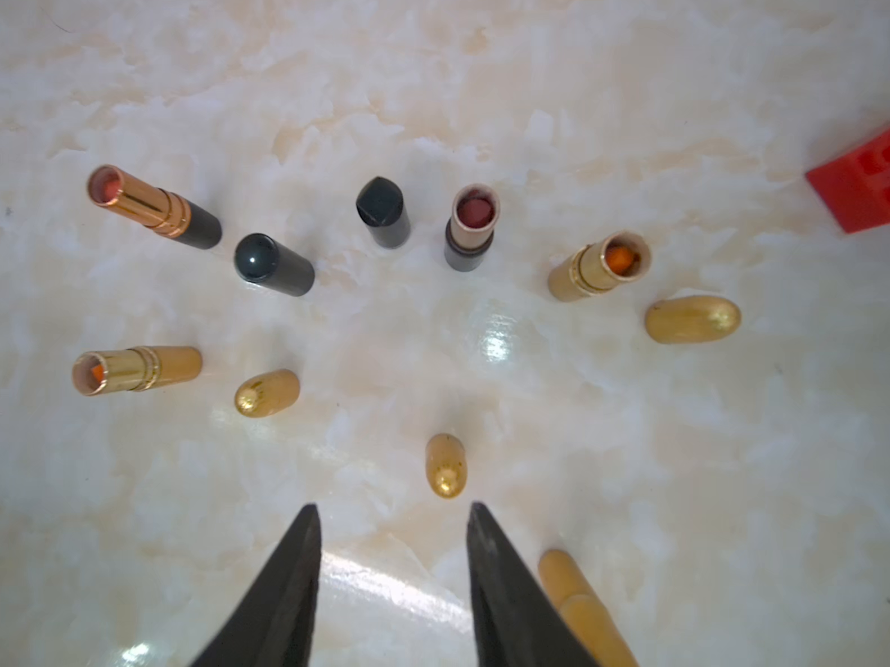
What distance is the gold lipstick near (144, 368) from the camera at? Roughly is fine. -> 7 inches
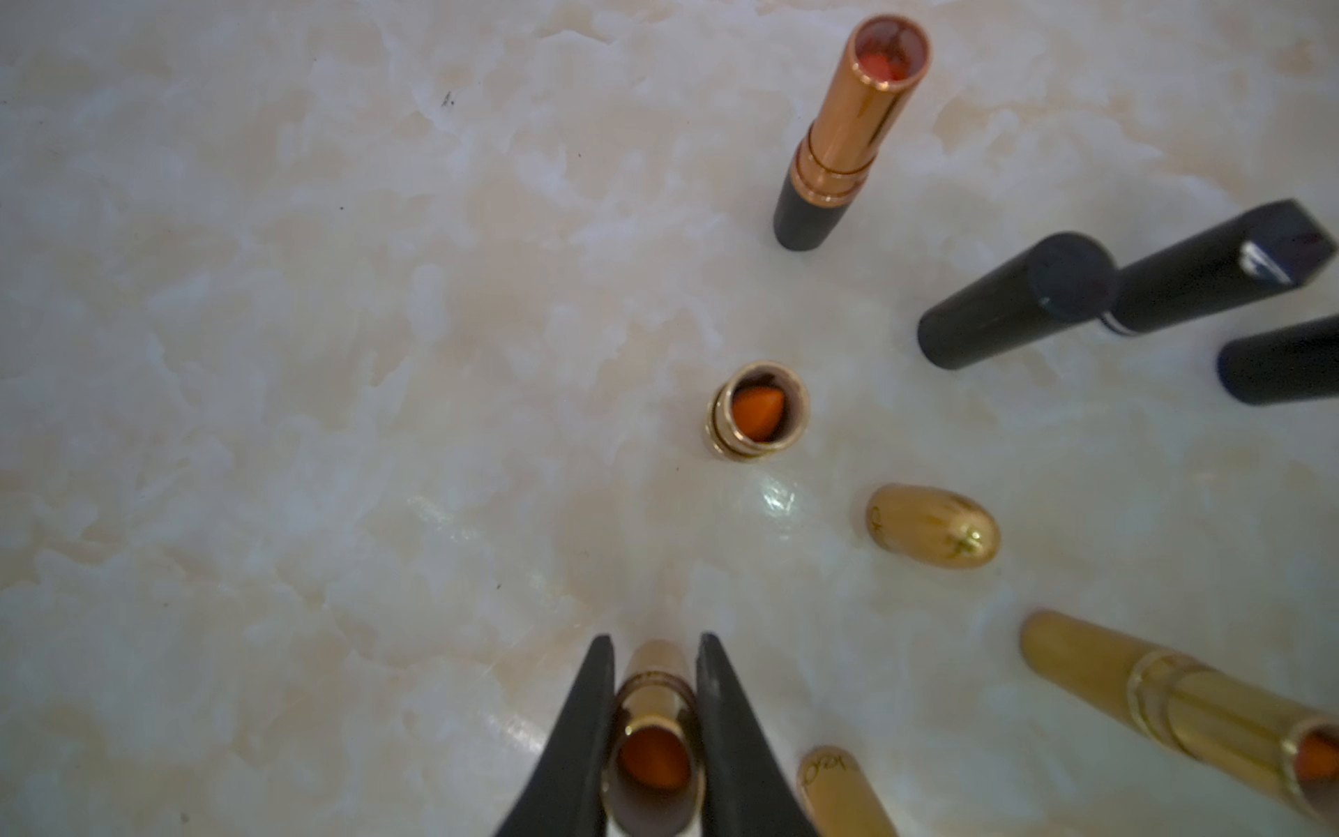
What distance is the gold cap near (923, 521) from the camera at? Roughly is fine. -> 5 inches
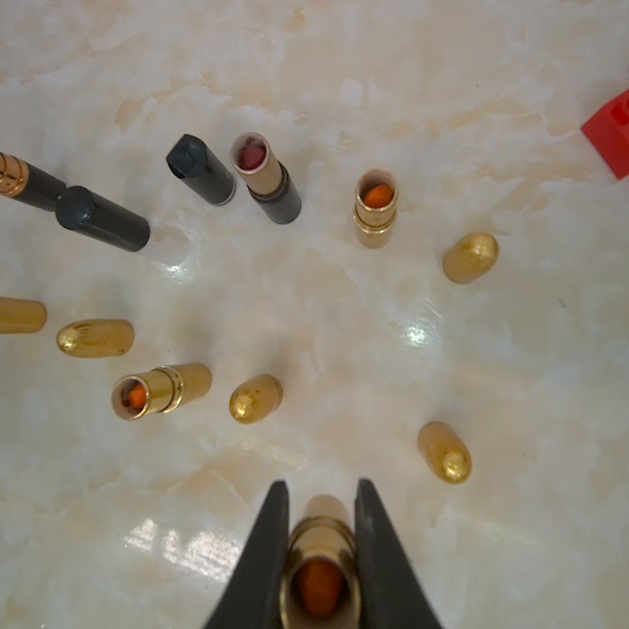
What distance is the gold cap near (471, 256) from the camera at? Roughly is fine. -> 6 inches
